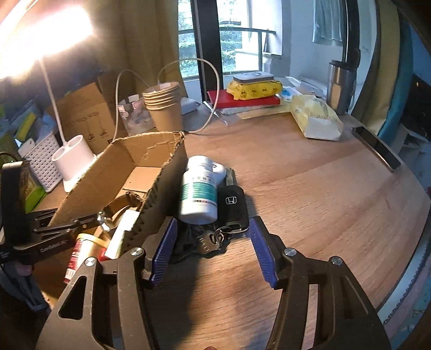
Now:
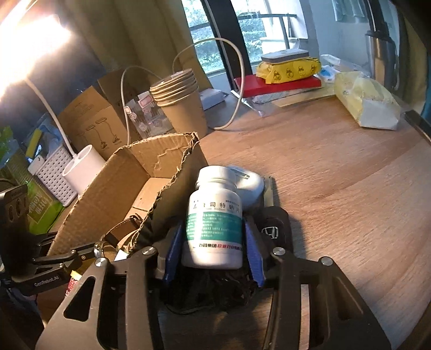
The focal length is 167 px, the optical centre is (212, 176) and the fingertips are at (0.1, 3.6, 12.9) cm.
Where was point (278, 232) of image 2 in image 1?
[237, 200]
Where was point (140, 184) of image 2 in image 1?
[128, 171]
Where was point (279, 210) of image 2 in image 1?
[238, 188]
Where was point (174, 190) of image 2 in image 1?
[167, 174]
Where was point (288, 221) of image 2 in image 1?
[243, 195]
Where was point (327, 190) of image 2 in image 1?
[272, 178]
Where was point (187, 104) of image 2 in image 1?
[172, 110]
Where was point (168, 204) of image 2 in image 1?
[162, 184]
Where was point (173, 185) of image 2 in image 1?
[165, 170]
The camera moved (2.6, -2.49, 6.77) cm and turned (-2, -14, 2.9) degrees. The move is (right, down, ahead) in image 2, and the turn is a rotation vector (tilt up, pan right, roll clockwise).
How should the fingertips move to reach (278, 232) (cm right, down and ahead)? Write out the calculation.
Match in image 1: (237, 200)
Lens distortion: too large to triangulate
Estimated depth ≈ 11.6 cm
Right of the camera ≈ 5.1 cm
Down from the camera ≈ 4.3 cm
Offset = (right, down, depth) - fingertips = (5.1, 4.3, 11.6) - (0.1, 3.6, 12.9) = (5.0, 0.7, -1.3) cm
Between the fingers? maybe
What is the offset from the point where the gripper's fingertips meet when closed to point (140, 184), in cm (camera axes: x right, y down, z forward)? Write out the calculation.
Match in image 1: (128, 171)
Lens distortion: too large to triangulate
Estimated depth ≈ 22.7 cm
Right of the camera ≈ -10.6 cm
Down from the camera ≈ 1.2 cm
Offset = (right, down, depth) - fingertips = (-10.6, 1.2, 22.7) - (0.1, 3.6, 12.9) = (-10.7, -2.4, 9.8) cm
Between the fingers? no
